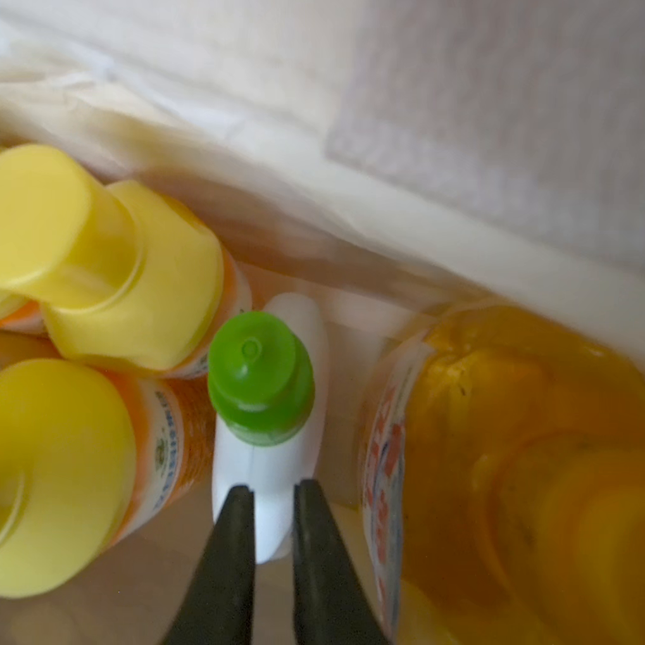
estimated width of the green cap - 0.03 meters
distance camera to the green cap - 0.10 meters
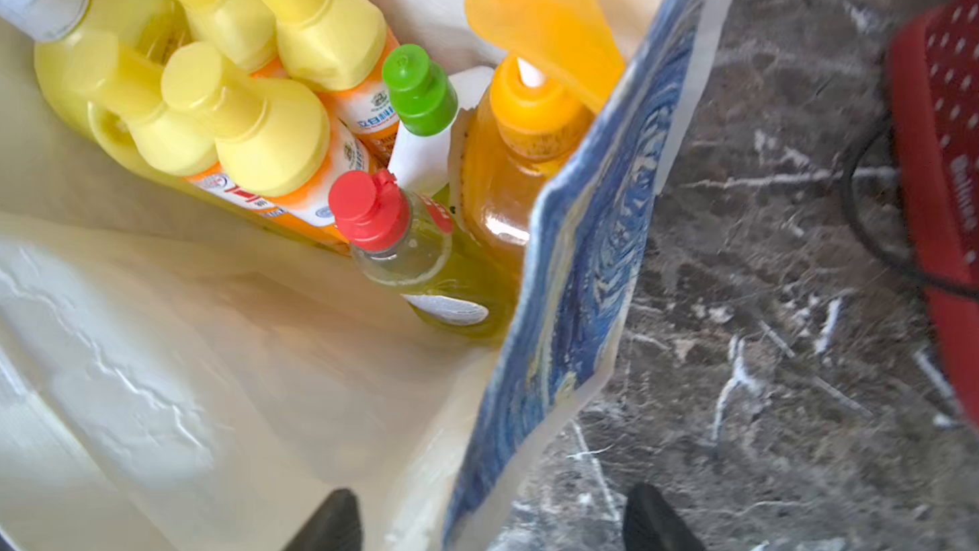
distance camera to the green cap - 0.20 meters
